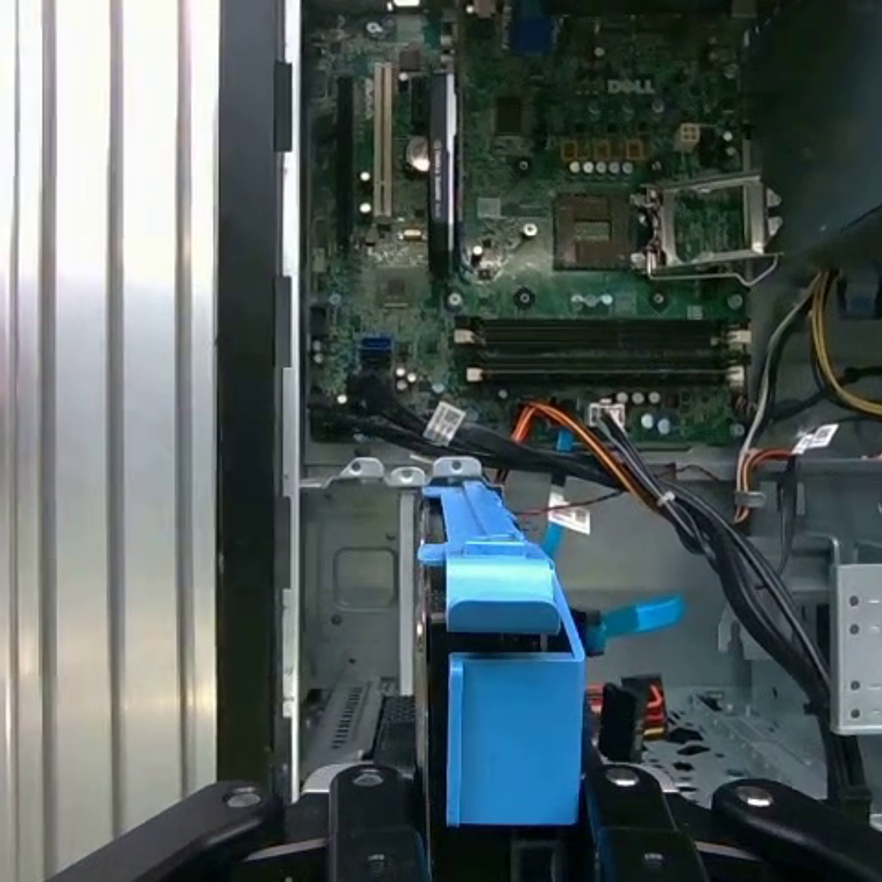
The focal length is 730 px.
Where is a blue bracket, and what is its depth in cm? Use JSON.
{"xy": [515, 702], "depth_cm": 10.9}
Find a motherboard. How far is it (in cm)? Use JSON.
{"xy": [535, 215], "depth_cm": 40.7}
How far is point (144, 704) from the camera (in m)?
0.418
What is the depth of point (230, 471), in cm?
24.5
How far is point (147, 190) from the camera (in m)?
0.426
